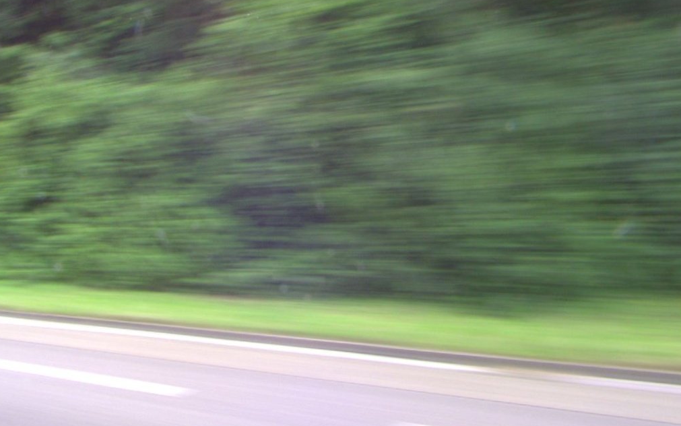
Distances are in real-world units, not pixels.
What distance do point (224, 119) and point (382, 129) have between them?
10.5 ft

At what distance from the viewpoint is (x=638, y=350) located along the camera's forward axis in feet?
25.2

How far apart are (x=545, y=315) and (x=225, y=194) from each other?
618 centimetres

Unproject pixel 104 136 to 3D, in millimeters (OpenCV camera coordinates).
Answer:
(-5327, -1668, 14458)

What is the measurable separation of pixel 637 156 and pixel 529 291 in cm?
243

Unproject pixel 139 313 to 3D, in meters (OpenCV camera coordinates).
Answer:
(-3.25, 1.57, 10.34)

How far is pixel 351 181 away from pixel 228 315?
13.0 ft

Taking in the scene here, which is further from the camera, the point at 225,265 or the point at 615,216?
the point at 225,265

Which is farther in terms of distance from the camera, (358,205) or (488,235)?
(358,205)

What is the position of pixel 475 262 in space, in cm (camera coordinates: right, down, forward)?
(198, 72, 1020)

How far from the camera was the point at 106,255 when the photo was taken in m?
13.2

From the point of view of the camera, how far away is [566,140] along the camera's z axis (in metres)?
10.4

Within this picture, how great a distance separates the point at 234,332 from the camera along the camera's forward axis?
933cm

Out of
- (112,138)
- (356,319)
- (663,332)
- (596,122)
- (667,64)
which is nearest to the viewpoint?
(663,332)

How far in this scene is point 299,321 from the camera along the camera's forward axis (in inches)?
374

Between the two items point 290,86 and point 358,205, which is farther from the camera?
point 290,86

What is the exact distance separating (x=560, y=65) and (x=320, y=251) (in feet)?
16.9

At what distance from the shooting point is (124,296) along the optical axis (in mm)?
12263

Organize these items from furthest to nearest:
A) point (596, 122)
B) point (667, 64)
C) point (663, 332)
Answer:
1. point (667, 64)
2. point (596, 122)
3. point (663, 332)

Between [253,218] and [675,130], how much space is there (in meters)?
6.98

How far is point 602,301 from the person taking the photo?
999cm

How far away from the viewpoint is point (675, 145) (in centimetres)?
1015

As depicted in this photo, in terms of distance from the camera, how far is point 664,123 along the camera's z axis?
1015 centimetres
